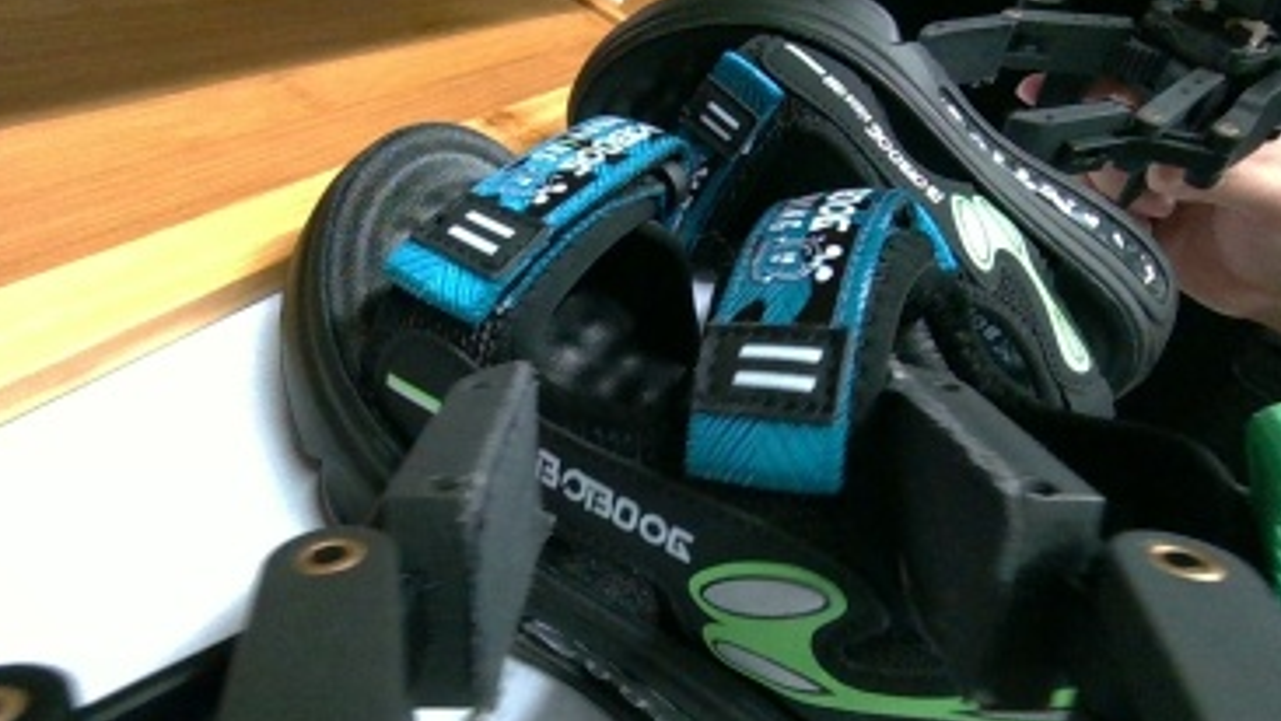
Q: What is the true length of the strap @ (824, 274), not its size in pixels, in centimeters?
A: Around 5.1 centimeters, longest side.
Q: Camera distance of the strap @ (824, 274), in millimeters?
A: About 111 millimeters from the camera.
